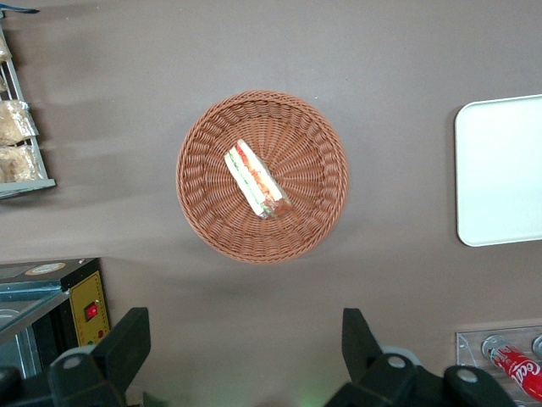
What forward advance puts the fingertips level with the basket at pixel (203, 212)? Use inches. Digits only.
17.1
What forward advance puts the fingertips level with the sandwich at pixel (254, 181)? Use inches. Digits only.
14.5
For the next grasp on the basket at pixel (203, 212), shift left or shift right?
left
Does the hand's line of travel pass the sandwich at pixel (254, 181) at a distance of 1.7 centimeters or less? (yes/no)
No
